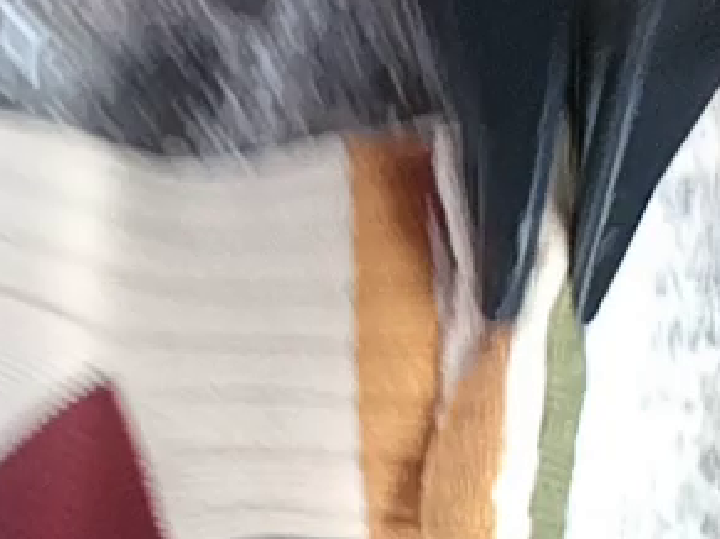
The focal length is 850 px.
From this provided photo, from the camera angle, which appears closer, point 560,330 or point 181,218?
point 560,330

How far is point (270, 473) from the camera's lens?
0.516ft

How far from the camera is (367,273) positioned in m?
0.163

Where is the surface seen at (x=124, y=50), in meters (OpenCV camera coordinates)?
(-0.049, -0.048, 0.175)

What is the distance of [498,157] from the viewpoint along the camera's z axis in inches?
4.91

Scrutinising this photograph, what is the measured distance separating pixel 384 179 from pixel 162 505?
0.077m

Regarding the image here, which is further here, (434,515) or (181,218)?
(181,218)

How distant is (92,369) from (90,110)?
2.18 inches

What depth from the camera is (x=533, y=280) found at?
0.138 metres

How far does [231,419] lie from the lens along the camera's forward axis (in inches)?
6.27

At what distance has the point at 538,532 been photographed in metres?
0.131

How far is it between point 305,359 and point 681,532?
0.084m

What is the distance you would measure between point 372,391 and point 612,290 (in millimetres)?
54

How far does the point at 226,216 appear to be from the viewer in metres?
0.168

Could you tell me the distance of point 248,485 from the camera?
15.7 centimetres

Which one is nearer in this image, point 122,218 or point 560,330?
point 560,330

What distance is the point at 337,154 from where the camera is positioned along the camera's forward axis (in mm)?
171

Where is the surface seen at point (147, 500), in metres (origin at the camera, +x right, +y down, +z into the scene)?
(-0.040, 0.044, 0.155)

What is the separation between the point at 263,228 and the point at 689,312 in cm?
8.9

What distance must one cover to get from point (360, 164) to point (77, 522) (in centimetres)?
9.0

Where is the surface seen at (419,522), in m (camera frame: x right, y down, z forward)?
(0.011, 0.045, 0.149)
